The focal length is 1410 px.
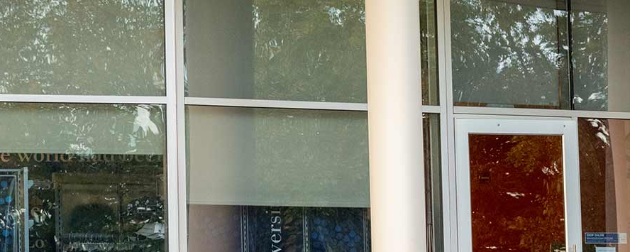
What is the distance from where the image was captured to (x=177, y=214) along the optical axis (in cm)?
1105

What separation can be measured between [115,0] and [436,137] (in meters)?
2.92

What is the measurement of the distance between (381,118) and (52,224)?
107 inches

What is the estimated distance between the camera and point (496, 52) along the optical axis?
1217 centimetres

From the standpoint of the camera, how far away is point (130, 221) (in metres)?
11.0

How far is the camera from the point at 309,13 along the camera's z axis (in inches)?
462

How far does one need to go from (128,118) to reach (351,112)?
188cm

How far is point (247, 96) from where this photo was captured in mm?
11394

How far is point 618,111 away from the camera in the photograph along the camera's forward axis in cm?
1240

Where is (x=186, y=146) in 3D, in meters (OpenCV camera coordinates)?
(-1.01, 0.16, 11.18)

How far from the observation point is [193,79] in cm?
1126

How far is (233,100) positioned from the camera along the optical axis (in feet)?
37.1

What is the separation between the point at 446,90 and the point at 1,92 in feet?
12.1

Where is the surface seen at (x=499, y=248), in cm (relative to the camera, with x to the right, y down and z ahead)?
(154, 103, 1196)

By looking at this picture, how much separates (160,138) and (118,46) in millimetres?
804

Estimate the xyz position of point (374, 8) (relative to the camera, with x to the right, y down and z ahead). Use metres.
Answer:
(0.42, -0.84, 10.26)

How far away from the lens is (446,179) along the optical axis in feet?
39.1

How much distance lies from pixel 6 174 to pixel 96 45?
4.11 feet
